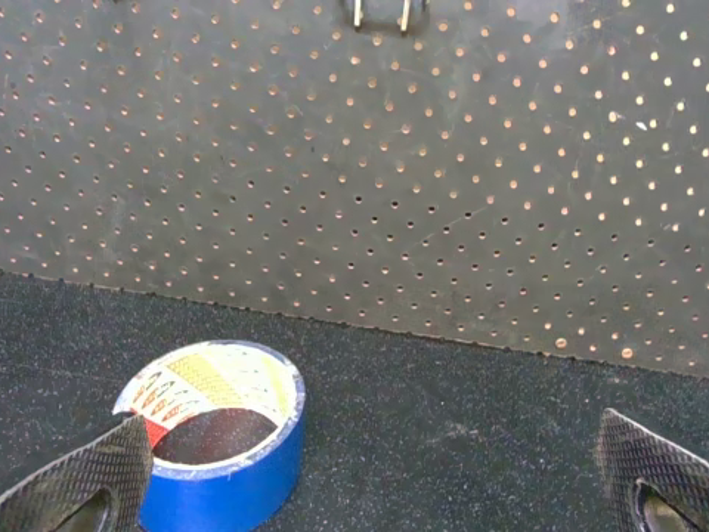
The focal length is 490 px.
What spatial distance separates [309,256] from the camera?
0.364 meters

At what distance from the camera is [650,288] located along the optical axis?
0.338 meters

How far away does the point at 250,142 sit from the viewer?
1.095 feet

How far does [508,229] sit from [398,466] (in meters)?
0.173

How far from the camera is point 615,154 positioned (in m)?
0.304

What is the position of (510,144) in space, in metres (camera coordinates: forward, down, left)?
(0.310, -0.079, -0.101)

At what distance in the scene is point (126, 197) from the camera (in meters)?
0.364

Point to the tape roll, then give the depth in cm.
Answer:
[213,417], 29.3 cm

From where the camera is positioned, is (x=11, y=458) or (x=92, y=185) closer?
(x=11, y=458)

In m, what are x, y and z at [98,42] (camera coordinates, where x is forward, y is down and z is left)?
(0.319, -0.145, 0.165)

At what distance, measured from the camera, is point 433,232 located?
0.342 metres

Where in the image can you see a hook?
[405, 15]

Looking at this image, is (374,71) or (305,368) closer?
(374,71)

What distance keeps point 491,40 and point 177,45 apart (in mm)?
196

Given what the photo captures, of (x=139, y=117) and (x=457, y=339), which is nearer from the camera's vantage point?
(x=139, y=117)

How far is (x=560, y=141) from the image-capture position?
1.000ft

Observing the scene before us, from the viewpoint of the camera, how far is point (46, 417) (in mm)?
284

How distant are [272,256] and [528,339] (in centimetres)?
20.6

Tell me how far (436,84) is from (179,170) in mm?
188
